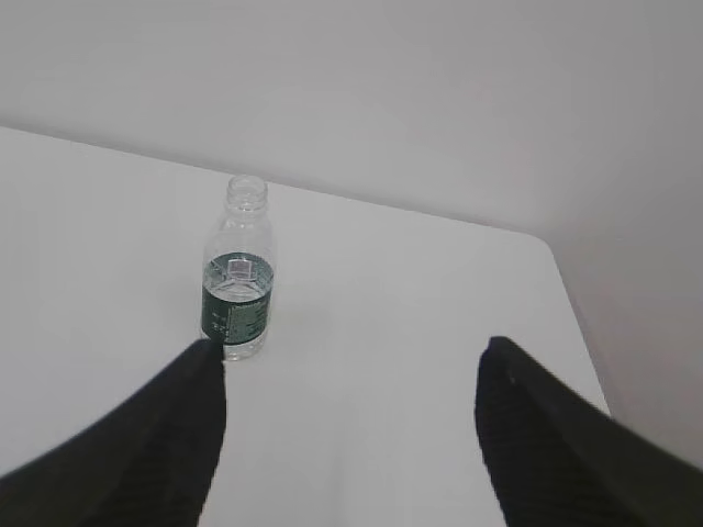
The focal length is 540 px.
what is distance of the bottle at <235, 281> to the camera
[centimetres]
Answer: 42.2 cm
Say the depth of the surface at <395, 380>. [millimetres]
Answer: 498 mm
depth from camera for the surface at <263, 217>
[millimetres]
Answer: 406 mm
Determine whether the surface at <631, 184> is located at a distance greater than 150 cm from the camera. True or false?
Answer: False
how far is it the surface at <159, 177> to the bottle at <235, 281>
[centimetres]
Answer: 29.9 cm
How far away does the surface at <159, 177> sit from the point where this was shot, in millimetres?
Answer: 660 mm
